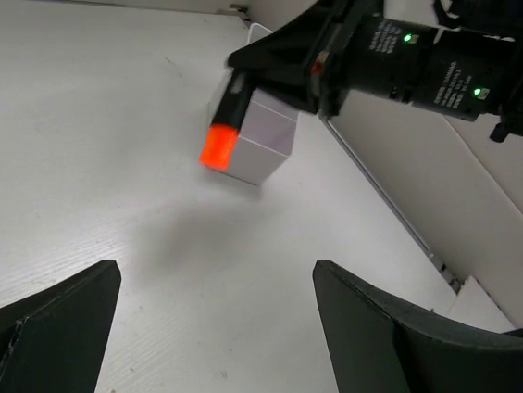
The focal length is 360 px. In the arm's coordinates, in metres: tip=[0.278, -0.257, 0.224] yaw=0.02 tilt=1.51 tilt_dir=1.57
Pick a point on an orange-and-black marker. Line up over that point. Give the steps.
Orange-and-black marker: at (228, 120)
Going straight down, the gripper lands at: (105, 378)
Offset right in the image ≈ 0.037 m
Offset up in the image ≈ 0.183 m
Image right, in the arm's axes = (cos(yaw), sin(yaw)) = (cos(0.02), sin(0.02)) = (1.000, 0.020)
Image up, in the arm's axes = (-sin(yaw), cos(yaw)) = (-0.020, 1.000)
Move = offset right * image right + offset up * image up = 0.037 * (1.000, 0.020) + 0.183 * (-0.020, 1.000) = (0.033, 0.184) m
Target = tip + move = (0.278, -0.257) + (0.033, 0.184) = (0.311, -0.073) m
Distance to move = sqrt(0.033^2 + 0.184^2) = 0.187 m
Already lined up (within 0.02 m)? 0.187 >= 0.02, so no
